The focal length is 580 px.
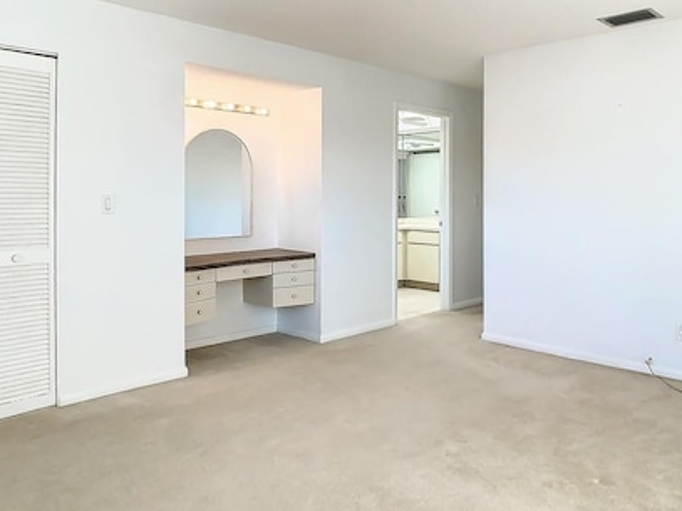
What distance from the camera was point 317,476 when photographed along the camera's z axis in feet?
8.45

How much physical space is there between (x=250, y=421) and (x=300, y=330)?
6.17ft

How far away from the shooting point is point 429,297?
7008 millimetres

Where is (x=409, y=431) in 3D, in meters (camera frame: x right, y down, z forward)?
(0.36, 0.88, 3.01)

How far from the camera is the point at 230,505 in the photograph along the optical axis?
94.0 inches

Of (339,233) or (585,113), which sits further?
(339,233)

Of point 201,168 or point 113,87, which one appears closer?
point 113,87

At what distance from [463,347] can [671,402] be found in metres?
1.66

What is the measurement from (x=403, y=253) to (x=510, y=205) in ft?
11.0

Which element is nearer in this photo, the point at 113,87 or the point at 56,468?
the point at 56,468

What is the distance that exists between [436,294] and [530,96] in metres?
3.43

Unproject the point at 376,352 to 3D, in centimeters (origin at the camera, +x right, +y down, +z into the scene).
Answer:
(28, 74, 454)

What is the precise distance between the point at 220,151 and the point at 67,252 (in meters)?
1.68

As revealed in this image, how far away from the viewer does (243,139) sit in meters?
5.09

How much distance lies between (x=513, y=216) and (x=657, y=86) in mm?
1434

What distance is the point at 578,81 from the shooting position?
4003 millimetres

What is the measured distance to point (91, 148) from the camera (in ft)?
11.9

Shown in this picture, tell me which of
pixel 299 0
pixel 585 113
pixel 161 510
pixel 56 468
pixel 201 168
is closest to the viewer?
pixel 161 510

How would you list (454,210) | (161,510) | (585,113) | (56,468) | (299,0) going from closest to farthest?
(161,510)
(56,468)
(299,0)
(585,113)
(454,210)

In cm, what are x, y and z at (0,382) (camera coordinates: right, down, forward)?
(-179, 67, 347)

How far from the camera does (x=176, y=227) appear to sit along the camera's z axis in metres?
4.01

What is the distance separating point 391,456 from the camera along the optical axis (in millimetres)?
2727

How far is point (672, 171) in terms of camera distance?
358 centimetres
